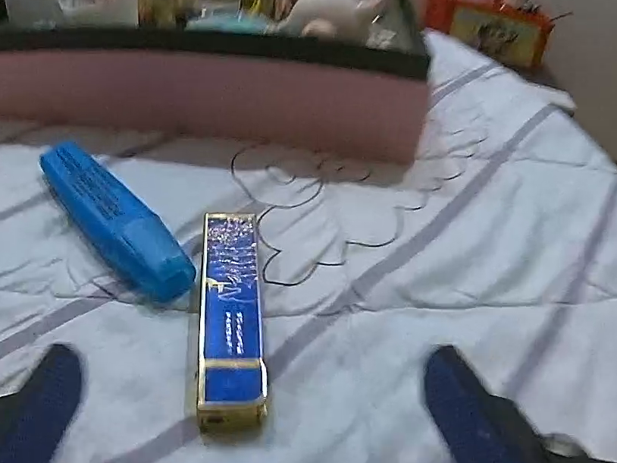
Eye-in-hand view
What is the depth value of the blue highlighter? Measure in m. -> 0.165 m.
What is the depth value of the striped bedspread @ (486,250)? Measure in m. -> 0.174 m.
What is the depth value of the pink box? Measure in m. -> 0.218 m.
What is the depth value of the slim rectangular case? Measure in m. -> 0.141 m.
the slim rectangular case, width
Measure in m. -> 0.020 m.
